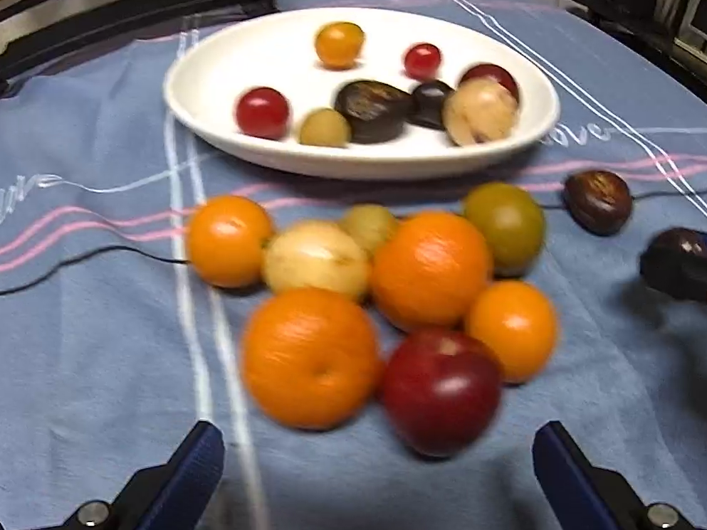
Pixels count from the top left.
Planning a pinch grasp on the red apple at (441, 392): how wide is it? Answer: 3.7 centimeters
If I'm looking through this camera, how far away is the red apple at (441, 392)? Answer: 11.8 centimeters
